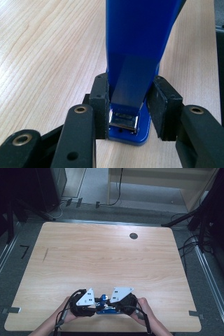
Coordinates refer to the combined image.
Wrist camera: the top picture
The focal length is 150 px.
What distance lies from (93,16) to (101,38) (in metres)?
0.048

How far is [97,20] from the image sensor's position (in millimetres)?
221

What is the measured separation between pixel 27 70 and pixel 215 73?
219 mm

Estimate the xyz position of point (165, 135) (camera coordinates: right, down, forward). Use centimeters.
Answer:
(2.8, 2.7, 7.9)

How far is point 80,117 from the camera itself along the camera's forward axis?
0.067 meters

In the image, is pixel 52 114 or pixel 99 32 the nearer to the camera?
pixel 52 114

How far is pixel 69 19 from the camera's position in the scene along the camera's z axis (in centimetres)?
22.4

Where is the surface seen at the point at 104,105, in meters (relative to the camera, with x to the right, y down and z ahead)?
(-0.004, 0.011, 0.075)

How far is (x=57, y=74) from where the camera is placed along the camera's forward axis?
0.174 meters

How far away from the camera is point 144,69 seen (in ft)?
0.228

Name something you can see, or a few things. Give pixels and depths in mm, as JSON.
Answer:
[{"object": "stapler", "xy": [136, 42], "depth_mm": 59}]

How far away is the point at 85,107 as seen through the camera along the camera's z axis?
0.074m

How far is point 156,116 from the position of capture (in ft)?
0.279

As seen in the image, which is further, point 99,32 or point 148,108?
point 99,32

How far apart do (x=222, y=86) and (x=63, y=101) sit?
0.740ft

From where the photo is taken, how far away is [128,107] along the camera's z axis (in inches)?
3.93

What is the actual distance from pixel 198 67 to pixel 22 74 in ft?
0.670

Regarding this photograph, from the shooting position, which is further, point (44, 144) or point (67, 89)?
point (67, 89)
